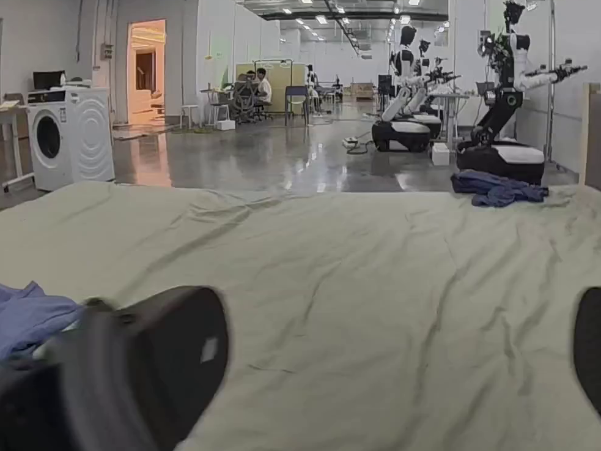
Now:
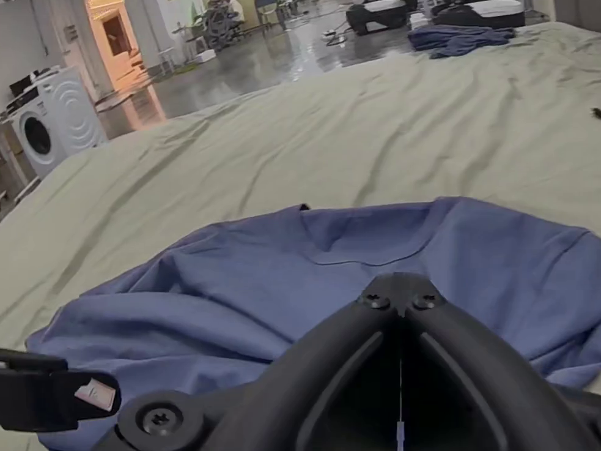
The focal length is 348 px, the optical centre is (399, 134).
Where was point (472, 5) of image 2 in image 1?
[498, 148]
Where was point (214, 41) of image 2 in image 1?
[237, 113]
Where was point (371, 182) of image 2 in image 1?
[438, 322]
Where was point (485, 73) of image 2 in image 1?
[526, 231]
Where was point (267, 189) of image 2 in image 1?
[331, 305]
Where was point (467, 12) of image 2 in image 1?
[492, 154]
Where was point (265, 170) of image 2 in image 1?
[325, 284]
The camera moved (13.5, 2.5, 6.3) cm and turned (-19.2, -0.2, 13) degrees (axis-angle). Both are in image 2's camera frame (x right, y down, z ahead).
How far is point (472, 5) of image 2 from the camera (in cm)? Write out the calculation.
Match in image 1: (498, 148)
Lens distortion: too large to triangulate
Depth ≈ 242.9 cm
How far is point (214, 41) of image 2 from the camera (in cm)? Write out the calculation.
Match in image 1: (237, 113)
Lens distortion: too large to triangulate
Depth ≈ 594.5 cm
